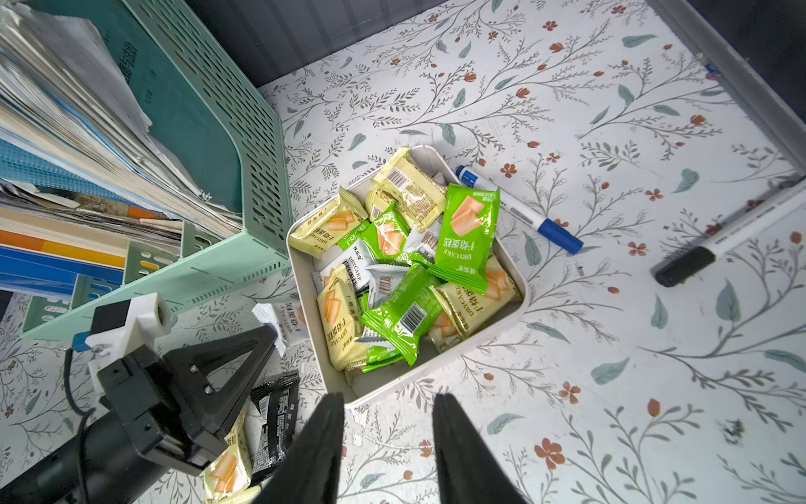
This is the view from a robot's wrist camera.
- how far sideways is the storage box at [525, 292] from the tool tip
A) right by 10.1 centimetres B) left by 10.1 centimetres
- A)
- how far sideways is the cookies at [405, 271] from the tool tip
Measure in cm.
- right by 1.2 centimetres
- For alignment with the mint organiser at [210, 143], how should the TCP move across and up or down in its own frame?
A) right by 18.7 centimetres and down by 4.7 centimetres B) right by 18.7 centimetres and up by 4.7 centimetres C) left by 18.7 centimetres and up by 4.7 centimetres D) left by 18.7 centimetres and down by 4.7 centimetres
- C)
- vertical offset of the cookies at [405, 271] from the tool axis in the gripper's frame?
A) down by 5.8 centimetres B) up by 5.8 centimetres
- A)
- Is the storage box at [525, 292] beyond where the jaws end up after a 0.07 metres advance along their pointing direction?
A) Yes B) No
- A)
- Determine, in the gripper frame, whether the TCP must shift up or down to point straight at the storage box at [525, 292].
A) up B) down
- B)
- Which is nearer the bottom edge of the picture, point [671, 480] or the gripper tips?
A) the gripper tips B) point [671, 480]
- B)
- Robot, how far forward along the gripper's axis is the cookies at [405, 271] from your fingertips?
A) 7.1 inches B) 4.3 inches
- A)
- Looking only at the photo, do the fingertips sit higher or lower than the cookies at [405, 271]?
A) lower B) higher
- A)
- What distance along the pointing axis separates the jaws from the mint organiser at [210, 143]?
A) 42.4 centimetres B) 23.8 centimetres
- B)
